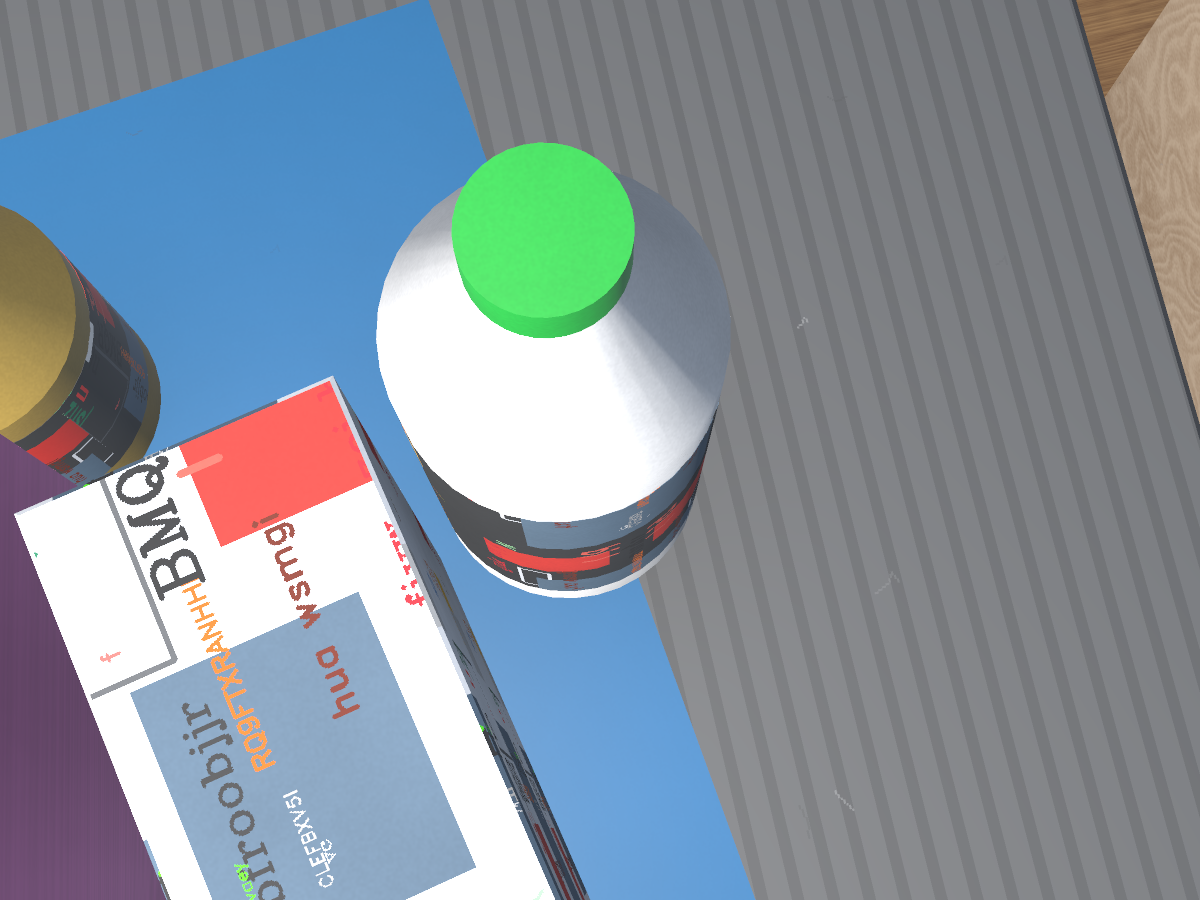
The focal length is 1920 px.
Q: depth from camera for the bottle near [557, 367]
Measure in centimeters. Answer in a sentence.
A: By my estimate, the bottle near [557, 367] is 33.8 cm from the camera.
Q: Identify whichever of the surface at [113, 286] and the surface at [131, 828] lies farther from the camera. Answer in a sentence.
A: Of the surface at [113, 286] and the surface at [131, 828], the camera is farther from the surface at [113, 286].
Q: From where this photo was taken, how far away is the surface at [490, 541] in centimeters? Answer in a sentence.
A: The surface at [490, 541] is at a depth of 44.0 cm.
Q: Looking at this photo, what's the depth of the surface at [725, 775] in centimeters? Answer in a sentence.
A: Measured from the camera, the surface at [725, 775] is 50.1 cm away.
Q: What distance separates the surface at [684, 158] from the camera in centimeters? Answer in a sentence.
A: The image puts the surface at [684, 158] at a depth of 53.5 cm.
